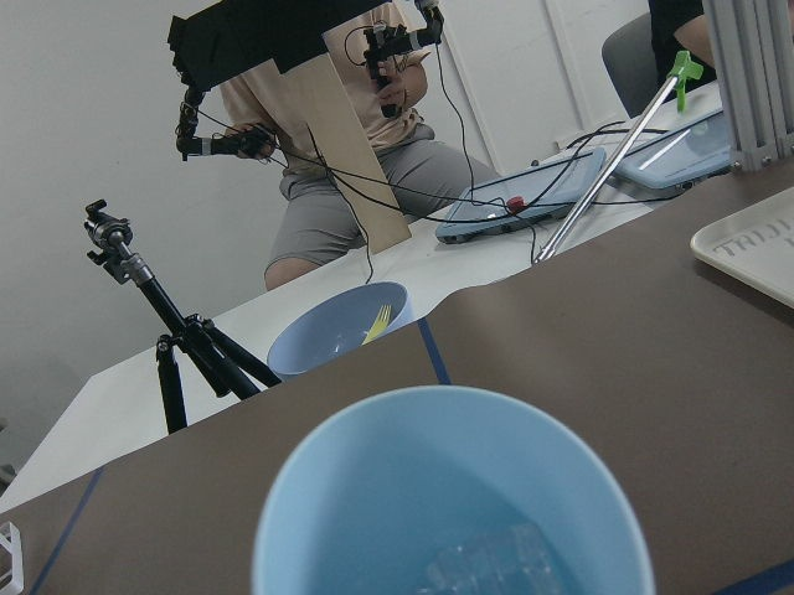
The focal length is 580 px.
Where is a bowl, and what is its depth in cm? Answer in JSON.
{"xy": [331, 329], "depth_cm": 79.7}
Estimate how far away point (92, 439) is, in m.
1.005
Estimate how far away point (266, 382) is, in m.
0.737
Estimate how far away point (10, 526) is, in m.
0.593
